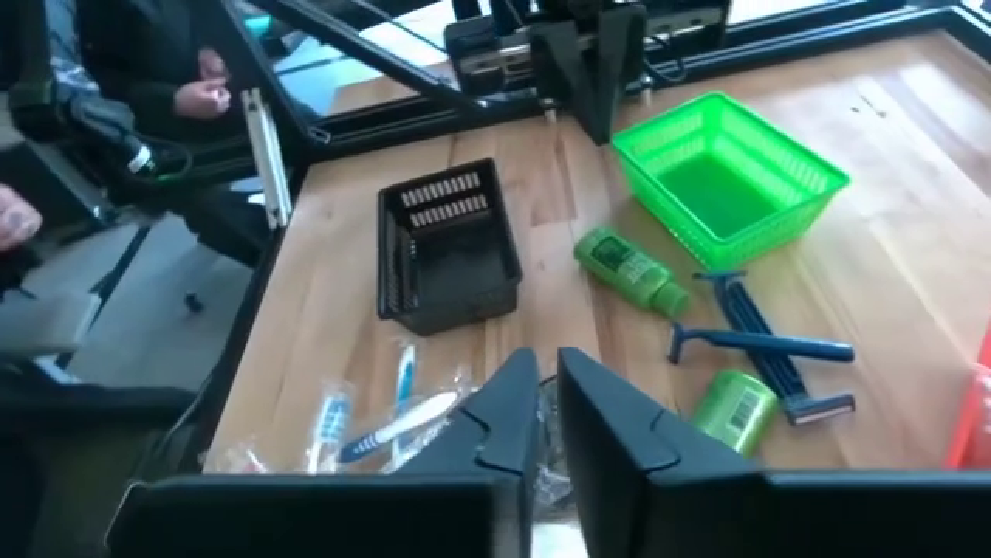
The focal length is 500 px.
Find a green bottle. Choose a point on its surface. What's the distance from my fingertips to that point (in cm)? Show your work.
Where the fingertips would meet: pixel (554, 362), depth: about 10.9 cm
Green bottle: pixel (630, 272), depth: about 37.9 cm
Forward = object depth - fingertip depth = 37.9 - 10.9 = 27.0 cm
Right of the fingertips: about 8.4 cm
Down from the fingertips: about -2.2 cm
Total distance = sqrt(forward^2 + right^2 + down^2) = sqrt(27.0^2 + 8.4^2 + (-2.2)^2) = 28.4 cm
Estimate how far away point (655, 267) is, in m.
0.38
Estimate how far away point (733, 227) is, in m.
0.41
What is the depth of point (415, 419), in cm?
34.4
